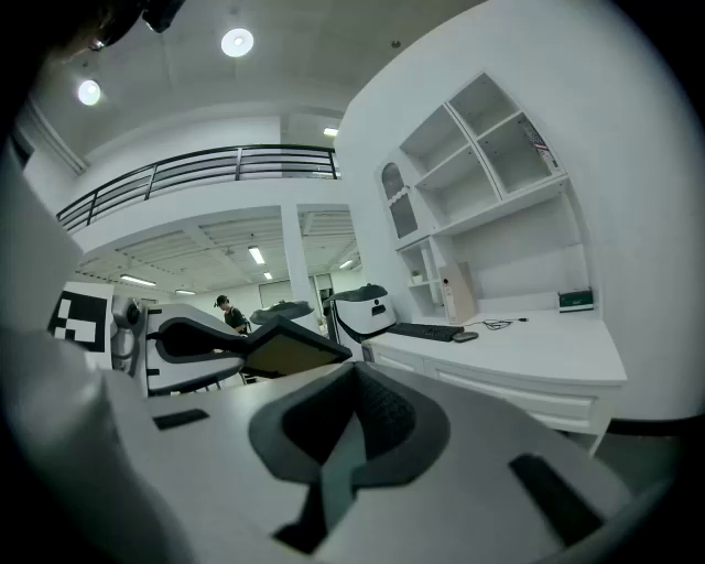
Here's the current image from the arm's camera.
Depth order question: does point x=421, y=183 come after point x=365, y=262 going away from the camera? (yes/no) -> No.
Quick one: point x=441, y=376 or point x=291, y=256, which is farther out from the camera? -> Point x=291, y=256.
Of the two, point x=291, y=144 and point x=427, y=320, which is closest to the camera? -> Point x=427, y=320.
Point x=441, y=376 from point x=419, y=138, distance? Give it in meters. -> 1.286 metres.
Checking: how far is point x=419, y=138 from my camera right now? Give it in meters. -> 0.819 metres.
Quick check: how far is point x=421, y=183 from point x=427, y=320? Give it in meters. -> 0.863 metres.
